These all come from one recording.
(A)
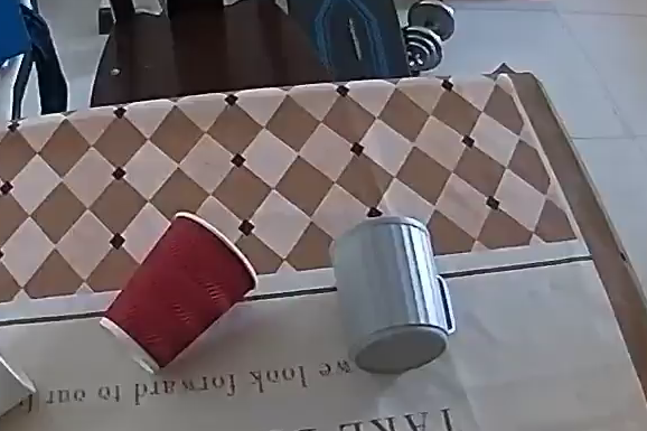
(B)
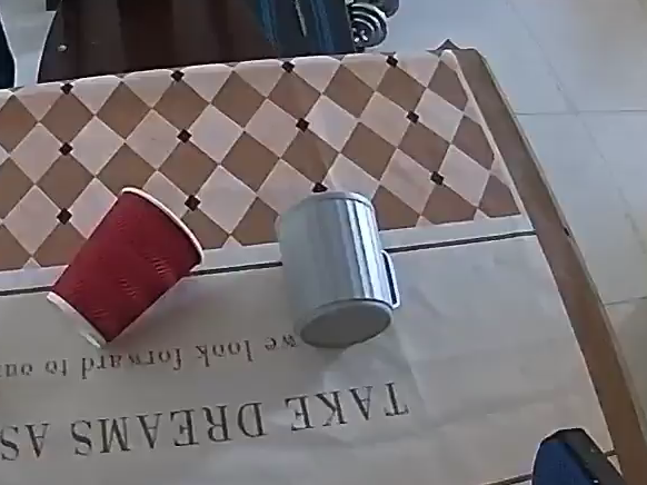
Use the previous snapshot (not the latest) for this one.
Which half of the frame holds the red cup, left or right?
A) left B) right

A) left

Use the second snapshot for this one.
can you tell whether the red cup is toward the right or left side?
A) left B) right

A) left

